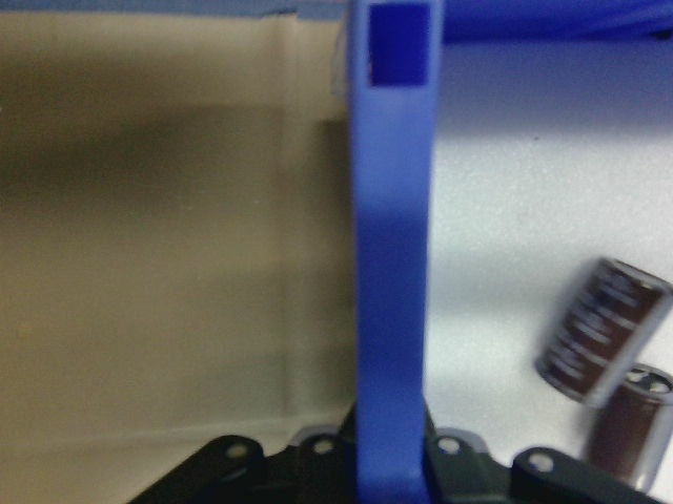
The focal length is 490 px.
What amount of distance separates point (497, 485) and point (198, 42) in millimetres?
227

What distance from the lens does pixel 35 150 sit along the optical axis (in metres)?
0.237

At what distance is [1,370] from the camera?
26.0cm

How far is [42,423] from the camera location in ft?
0.885

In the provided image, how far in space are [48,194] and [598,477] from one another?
0.840 feet

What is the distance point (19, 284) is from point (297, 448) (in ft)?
0.687

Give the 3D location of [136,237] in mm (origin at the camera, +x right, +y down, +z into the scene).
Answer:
(-106, -8, 252)

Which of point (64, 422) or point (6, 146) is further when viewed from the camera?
point (64, 422)

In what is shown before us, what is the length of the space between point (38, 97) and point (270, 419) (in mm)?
209

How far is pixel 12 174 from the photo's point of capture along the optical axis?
0.239 meters

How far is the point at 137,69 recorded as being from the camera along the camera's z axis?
235mm

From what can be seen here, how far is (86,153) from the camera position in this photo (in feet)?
0.787

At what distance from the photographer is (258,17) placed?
0.239 meters

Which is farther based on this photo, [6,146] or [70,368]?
[70,368]

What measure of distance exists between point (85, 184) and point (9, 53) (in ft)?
0.221

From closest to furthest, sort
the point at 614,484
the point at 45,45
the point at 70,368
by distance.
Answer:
1. the point at 614,484
2. the point at 45,45
3. the point at 70,368

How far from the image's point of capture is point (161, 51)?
0.771 feet

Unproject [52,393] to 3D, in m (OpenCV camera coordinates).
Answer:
(-0.159, 0.077, 0.266)

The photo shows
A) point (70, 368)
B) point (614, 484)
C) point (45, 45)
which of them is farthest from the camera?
point (70, 368)

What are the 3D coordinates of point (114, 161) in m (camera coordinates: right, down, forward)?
(-0.113, -0.046, 0.242)

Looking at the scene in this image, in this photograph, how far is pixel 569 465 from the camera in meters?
0.104

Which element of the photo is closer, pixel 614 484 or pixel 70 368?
pixel 614 484

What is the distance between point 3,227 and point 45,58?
0.282 ft
